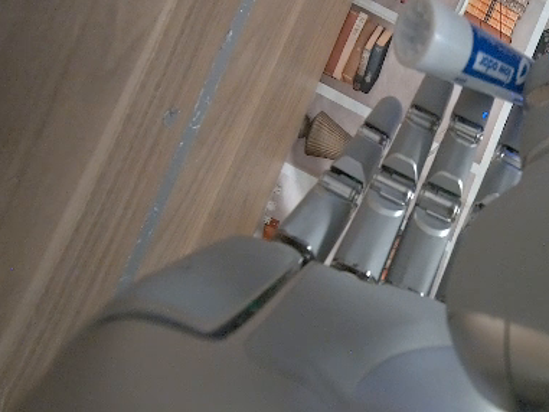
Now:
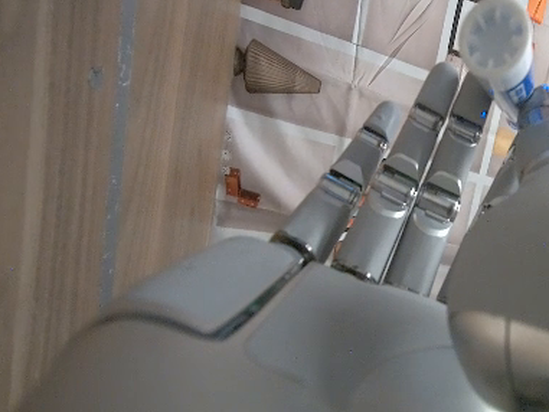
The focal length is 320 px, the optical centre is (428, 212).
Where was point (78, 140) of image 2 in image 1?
[135, 166]
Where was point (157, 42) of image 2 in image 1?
[235, 99]
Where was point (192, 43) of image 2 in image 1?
[266, 105]
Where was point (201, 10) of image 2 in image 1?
[281, 81]
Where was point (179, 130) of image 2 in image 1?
[232, 175]
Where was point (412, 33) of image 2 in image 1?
hidden
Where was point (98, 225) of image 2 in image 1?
[126, 247]
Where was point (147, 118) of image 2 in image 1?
[206, 160]
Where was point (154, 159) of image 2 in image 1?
[201, 196]
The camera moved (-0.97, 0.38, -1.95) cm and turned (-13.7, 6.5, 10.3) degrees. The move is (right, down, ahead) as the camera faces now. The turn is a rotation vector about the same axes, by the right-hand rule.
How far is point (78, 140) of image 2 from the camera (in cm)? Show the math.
In image 1: (135, 166)
Lens distortion: small
Corrected for the turn = (135, 166) rotated by (13.7, -6.5, -10.3) degrees = (31, 141)
Disparity in x = 31 - 78 = -47 px
Pixels from centre = 31 - 428 = -397 px
Depth = (focal length * move right - pixels from centre * move ahead) / disparity = (320 * (-0.97) - (-397) * (-1.95)) / (-47) = (-310.4 - 774.15) / (-47) = -1084.55 / (-47) = 23.1 cm
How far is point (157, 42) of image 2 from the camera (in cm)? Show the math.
In image 1: (235, 99)
Lens distortion: small, but non-square pixels can throw off triangulation
Depth: about 31.0 cm
